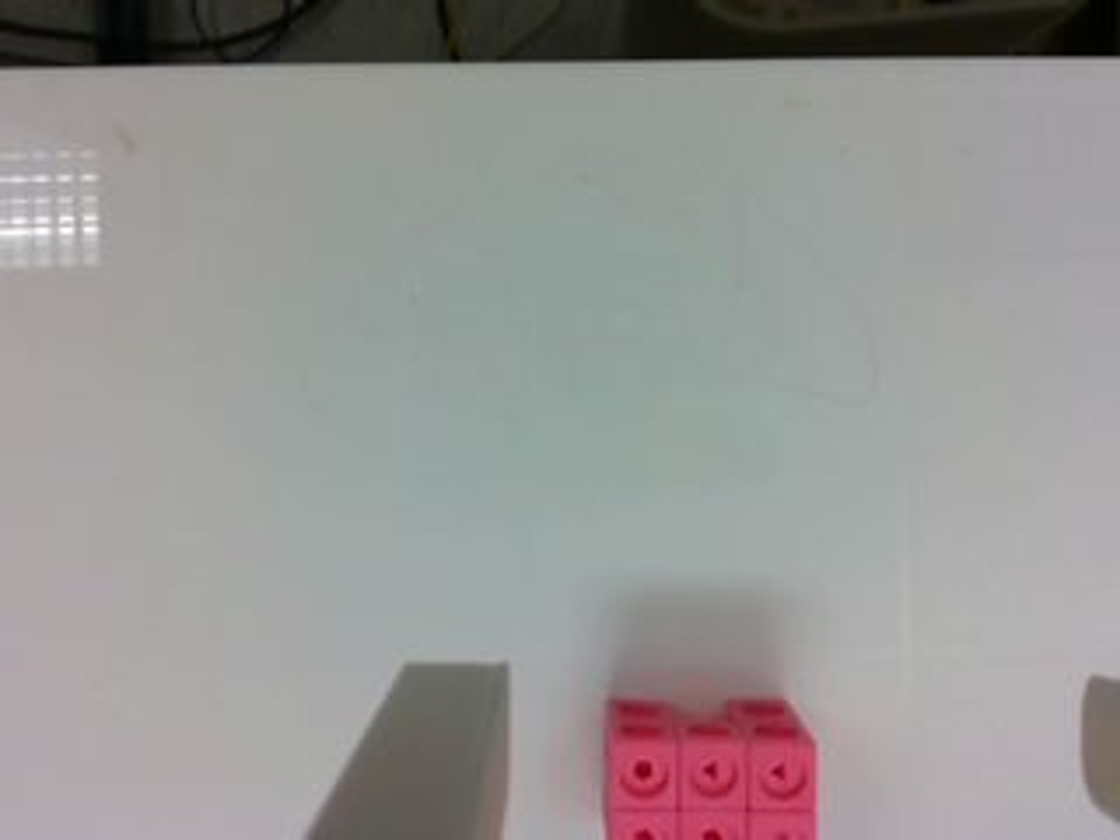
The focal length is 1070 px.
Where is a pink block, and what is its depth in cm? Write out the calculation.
Location: (778, 743)
Edge pixels: (747, 758), (813, 752)
Apparent size = √((813 − 747)² + (758 − 752)²) = 66 px
Physical size ≈ 1.9 cm
Depth = focal length × physical size / apparent size = 1070 × 1.9 / 66 = 30.8 cm
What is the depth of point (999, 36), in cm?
88.1
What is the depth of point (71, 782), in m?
0.34
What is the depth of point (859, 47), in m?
0.87
